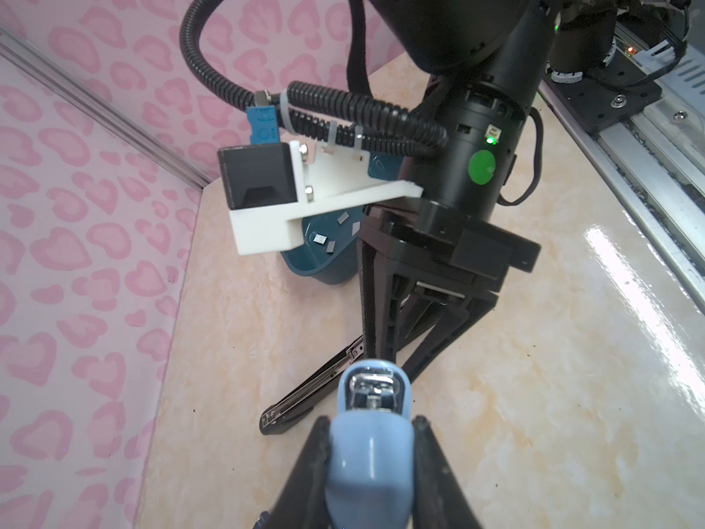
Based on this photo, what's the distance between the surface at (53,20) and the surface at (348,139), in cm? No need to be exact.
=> ~75cm
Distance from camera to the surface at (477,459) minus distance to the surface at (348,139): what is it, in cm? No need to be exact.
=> ~13cm
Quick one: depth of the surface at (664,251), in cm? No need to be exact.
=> ~24cm
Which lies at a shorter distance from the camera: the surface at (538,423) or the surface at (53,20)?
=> the surface at (538,423)
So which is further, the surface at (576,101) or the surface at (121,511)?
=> the surface at (121,511)
